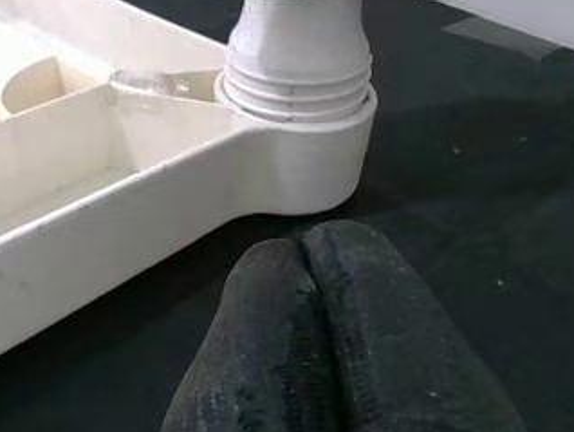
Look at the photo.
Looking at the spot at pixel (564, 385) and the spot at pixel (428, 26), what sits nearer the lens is the spot at pixel (564, 385).
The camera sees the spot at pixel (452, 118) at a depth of 14.2 inches.
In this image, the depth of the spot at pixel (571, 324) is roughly 9.9 inches.
